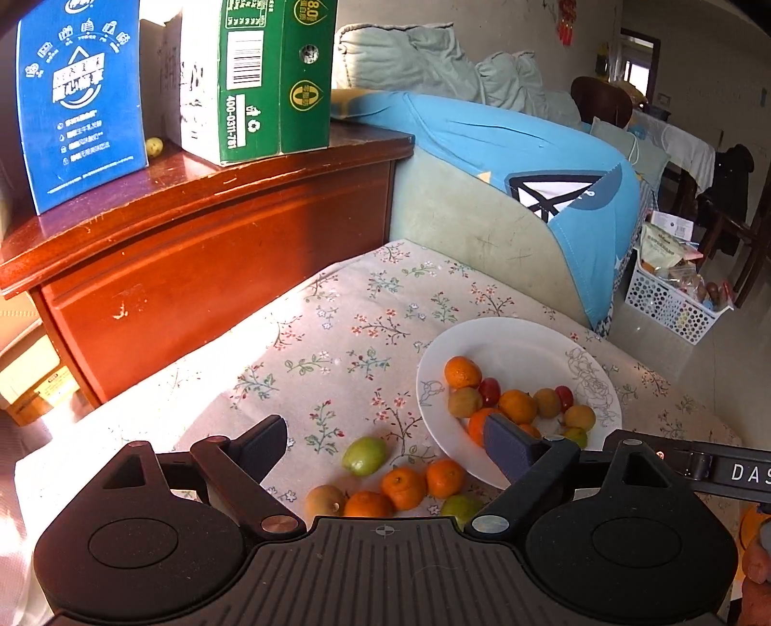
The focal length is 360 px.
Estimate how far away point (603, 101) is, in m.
1.354
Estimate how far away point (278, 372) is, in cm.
32.4
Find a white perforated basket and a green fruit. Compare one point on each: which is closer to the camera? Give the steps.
White perforated basket: pixel (649, 294), depth ~ 100.1 cm
Green fruit: pixel (365, 455), depth ~ 24.7 cm
Comparison: 24.7 < 100.1
Closer to the camera: green fruit
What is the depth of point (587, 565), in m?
0.044
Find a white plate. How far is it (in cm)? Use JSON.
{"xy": [528, 357], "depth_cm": 35.2}
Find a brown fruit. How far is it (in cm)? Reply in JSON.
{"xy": [550, 405], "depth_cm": 28.3}
